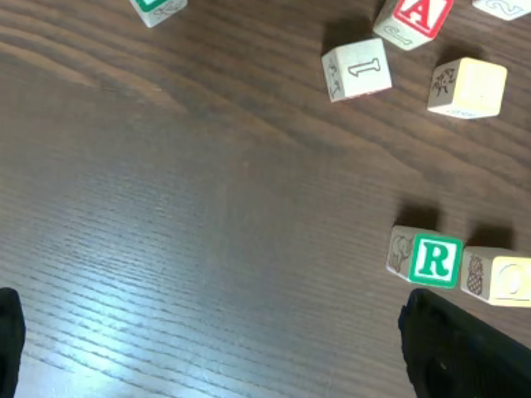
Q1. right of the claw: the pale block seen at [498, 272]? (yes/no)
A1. Yes.

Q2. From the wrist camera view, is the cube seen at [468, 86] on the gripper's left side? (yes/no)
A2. No.

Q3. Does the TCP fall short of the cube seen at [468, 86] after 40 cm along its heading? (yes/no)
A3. No.

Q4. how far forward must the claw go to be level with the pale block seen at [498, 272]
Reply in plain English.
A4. The pale block seen at [498, 272]: 14 cm.

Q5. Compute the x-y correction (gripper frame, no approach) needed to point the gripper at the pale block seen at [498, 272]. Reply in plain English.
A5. You'd move 17 cm right and 11 cm down.

